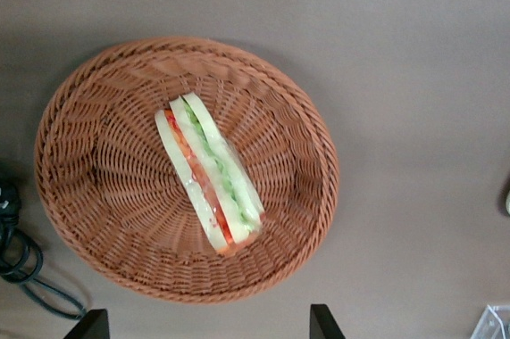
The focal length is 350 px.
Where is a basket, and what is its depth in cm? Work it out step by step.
Location: (76, 157)
Edge pixels: (35, 170), (338, 170)
Size in pixels = 338 - 35 = 303 px
Physical size ≈ 28.7 cm
Distance = focal length * physical size / size in pixels = 350 * 28.7 / 303 = 33.2 cm
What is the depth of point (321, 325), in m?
0.131
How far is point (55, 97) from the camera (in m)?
0.292
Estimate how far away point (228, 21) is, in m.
0.316
